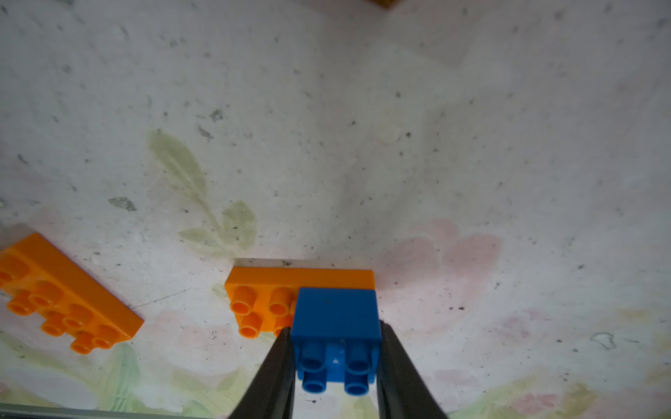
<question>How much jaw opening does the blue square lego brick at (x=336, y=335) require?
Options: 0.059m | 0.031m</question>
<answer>0.031m</answer>
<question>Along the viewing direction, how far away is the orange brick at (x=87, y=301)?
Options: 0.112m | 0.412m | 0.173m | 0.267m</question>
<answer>0.112m</answer>
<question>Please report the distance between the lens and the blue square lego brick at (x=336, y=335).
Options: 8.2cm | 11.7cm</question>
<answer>8.2cm</answer>
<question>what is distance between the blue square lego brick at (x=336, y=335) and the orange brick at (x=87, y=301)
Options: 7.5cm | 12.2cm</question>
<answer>12.2cm</answer>
